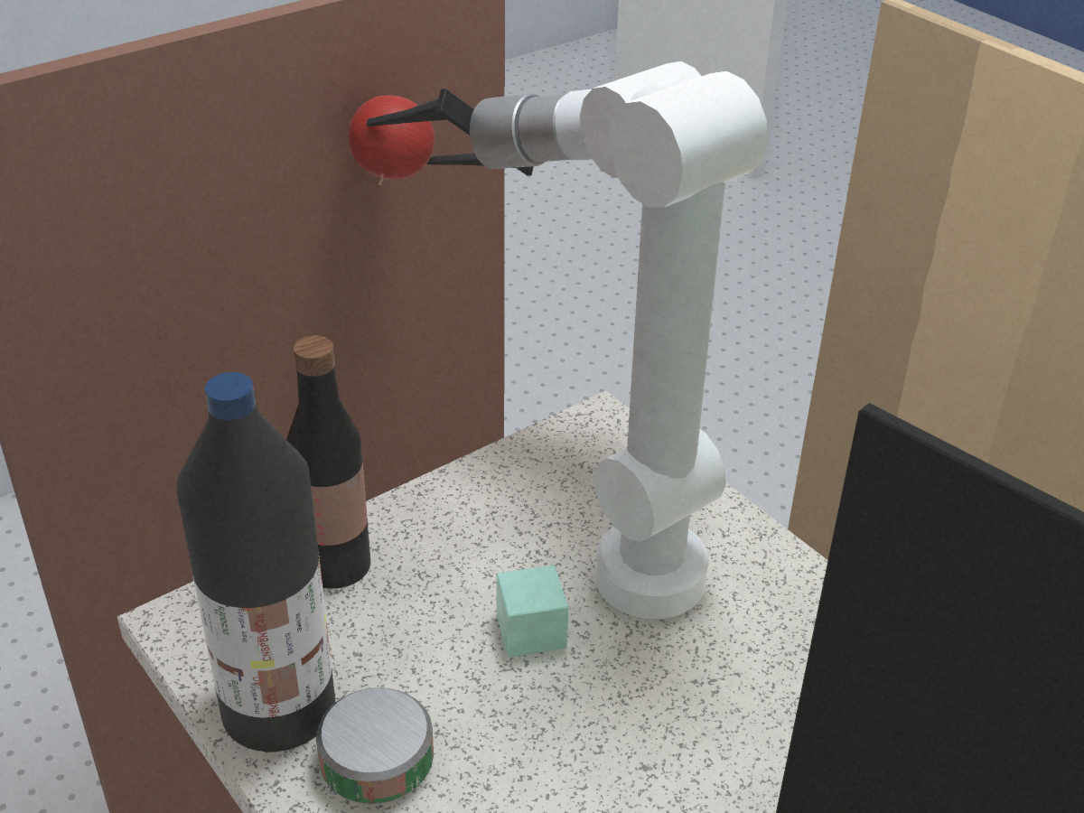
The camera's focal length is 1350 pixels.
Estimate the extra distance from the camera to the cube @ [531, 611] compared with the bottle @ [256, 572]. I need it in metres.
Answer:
approx. 0.17 m
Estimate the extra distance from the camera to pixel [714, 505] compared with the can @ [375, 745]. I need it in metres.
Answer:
approx. 0.26 m
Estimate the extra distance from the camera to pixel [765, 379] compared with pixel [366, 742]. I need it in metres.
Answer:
approx. 1.67 m
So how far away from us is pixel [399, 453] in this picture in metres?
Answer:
approx. 1.52 m
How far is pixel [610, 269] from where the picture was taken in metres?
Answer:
approx. 2.96 m
